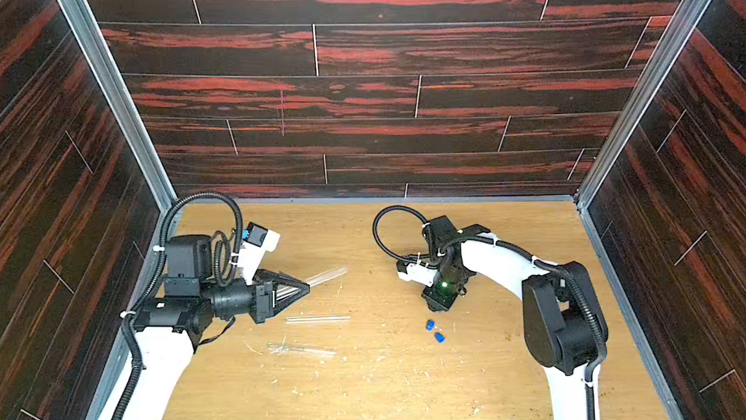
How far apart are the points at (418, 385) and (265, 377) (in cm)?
31.7
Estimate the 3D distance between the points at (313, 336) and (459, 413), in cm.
34.2
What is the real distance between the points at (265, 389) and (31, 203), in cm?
54.4
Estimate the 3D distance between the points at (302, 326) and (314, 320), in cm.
3.2
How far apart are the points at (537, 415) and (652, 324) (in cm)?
36.9
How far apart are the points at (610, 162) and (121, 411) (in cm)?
118.9
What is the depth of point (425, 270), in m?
0.93
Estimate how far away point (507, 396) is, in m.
0.88
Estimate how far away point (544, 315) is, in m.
0.57
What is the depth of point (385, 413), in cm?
85.7
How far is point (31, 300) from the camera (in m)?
0.74
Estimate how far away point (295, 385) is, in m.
0.89
